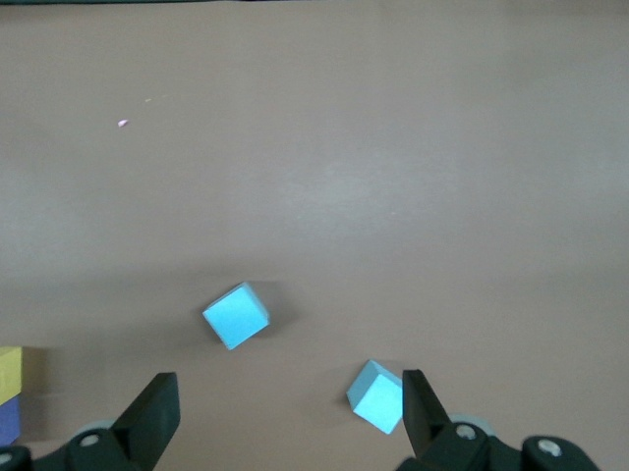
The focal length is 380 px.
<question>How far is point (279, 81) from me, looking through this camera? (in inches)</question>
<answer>20.9 in</answer>
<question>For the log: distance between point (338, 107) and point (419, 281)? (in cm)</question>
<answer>27.6 cm</answer>
